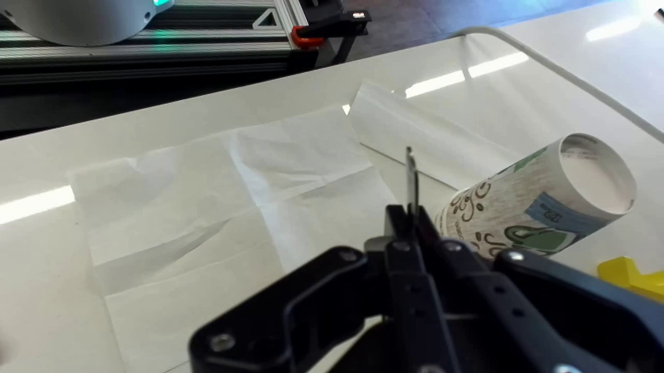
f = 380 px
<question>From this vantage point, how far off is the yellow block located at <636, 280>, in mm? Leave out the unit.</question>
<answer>347</answer>
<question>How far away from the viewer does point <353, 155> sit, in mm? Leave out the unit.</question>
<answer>353</answer>
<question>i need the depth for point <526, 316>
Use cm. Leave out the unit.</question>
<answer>8.7</answer>
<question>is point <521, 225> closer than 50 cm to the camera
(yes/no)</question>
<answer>Yes.</answer>
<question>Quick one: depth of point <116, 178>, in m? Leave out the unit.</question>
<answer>0.282</answer>
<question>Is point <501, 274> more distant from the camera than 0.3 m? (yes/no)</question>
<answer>No.</answer>
